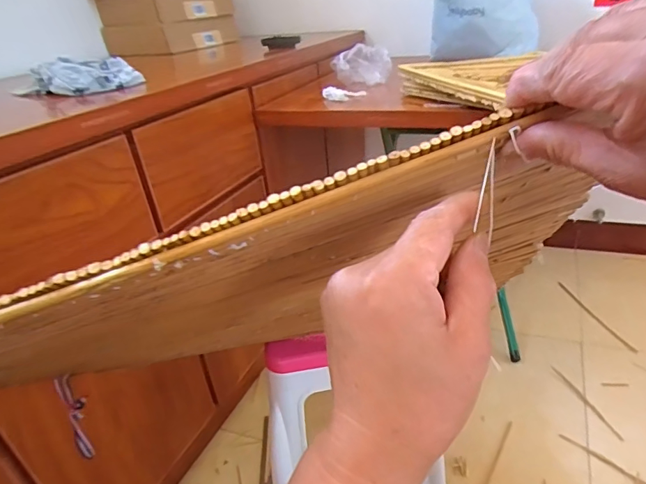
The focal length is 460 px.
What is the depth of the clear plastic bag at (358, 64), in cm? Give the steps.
Edge pixels: (331, 64), (391, 64)
Real size ≈ 15.6 cm
Size in pixels = 391 − 331 = 60 px
Distance = focal length × real size ÷ size in pixels = 460 × 15.6 ÷ 60 = 119.6 cm
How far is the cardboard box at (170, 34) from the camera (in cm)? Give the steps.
Edge pixels: (105, 43), (238, 32)
Real size ≈ 42.4 cm
Size in pixels = √((238 − 105)² + (43 − 32)²) = 133 px
Distance = focal length × real size ÷ size in pixels = 460 × 42.4 ÷ 133 = 146.6 cm
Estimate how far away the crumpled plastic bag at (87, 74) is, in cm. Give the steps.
Edge pixels: (12, 93), (145, 80)
Real size ≈ 24.5 cm
Size in pixels = √((145 − 12)² + (93 − 80)²) = 134 px
Distance = focal length × real size ÷ size in pixels = 460 × 24.5 ÷ 134 = 84.1 cm
